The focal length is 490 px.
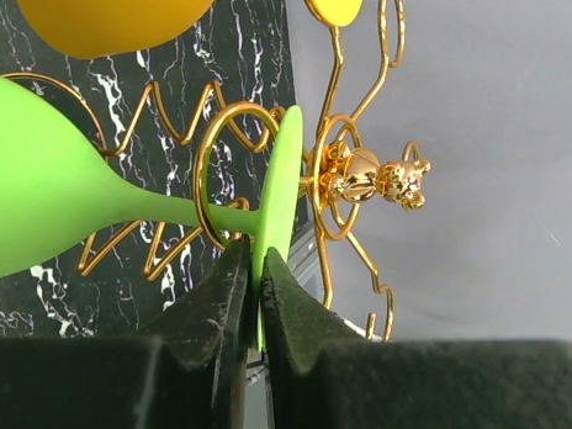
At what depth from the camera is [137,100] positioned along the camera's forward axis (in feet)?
1.656

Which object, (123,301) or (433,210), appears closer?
(123,301)

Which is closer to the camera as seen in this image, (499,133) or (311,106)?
(499,133)

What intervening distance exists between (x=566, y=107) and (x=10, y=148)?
0.720 meters

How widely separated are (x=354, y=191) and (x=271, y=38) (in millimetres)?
556

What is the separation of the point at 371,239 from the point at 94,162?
772 millimetres

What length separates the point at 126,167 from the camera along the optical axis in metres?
0.501

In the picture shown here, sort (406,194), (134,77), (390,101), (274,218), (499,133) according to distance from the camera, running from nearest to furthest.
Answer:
(274,218) < (406,194) < (134,77) < (499,133) < (390,101)

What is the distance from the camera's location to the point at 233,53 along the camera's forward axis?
2.133 ft

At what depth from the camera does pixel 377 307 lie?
958 mm

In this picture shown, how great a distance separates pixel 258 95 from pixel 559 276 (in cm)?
53.5

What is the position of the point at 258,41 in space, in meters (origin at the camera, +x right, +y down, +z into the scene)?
(-0.041, -0.256, 0.701)

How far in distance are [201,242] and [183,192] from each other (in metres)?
0.076

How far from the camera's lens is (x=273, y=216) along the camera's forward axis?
0.141 m

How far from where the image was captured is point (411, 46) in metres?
0.736

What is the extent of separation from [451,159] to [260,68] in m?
0.330

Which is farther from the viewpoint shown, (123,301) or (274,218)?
(123,301)

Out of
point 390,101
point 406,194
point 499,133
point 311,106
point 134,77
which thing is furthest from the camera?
point 311,106

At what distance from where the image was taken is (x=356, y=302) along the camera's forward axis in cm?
97.6

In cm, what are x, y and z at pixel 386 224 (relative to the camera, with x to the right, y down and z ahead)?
(17.6, 1.8, 86.5)

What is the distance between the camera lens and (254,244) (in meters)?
0.132

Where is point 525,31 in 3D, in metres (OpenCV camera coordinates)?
(0.327, -0.250, 0.661)

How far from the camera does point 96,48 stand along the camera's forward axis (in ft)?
0.842
